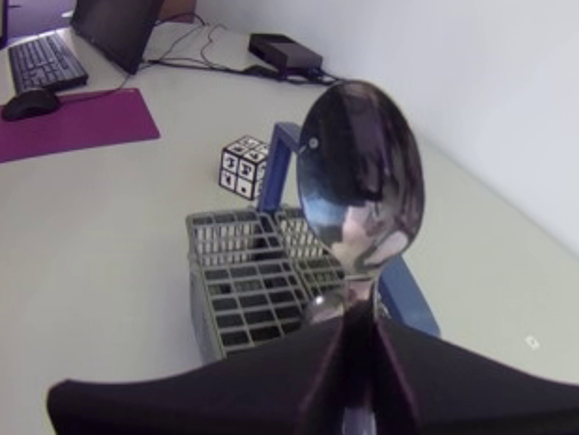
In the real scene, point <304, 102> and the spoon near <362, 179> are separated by eight hundred ninety-three millimetres, point to point.
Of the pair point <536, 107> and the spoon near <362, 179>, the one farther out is point <536, 107>.
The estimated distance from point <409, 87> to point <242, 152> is five hundred eighteen millimetres.
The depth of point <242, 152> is five hundred eighty-two millimetres.
